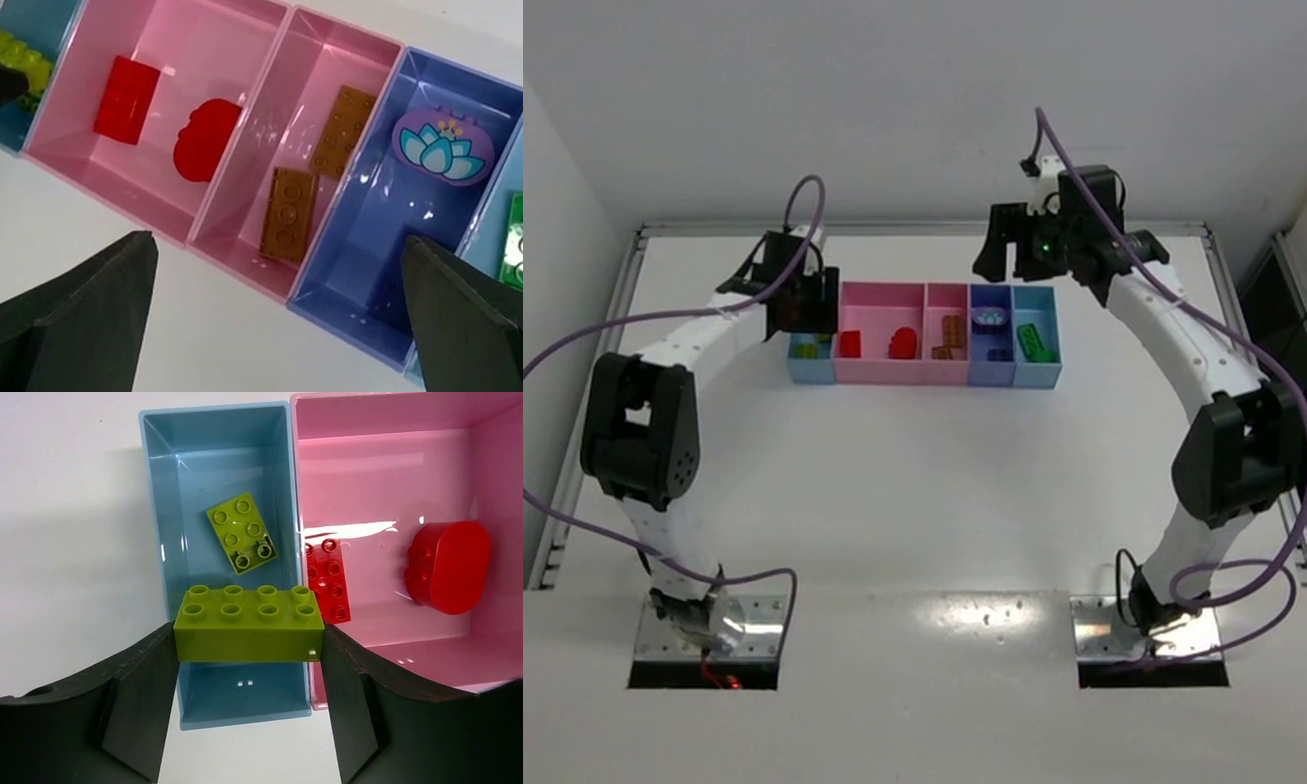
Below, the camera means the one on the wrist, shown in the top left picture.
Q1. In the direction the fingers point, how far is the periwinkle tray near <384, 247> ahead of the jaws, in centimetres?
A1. 11.9 cm.

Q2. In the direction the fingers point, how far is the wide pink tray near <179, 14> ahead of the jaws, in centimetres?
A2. 29.7 cm.

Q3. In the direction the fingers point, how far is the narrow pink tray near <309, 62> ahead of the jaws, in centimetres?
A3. 22.4 cm.

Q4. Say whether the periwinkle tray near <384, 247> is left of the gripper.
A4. No.

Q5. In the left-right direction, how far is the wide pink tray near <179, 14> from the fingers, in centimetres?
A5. Left: 7.8 cm.

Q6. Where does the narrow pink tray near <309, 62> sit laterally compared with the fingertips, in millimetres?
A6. Right: 22 mm.

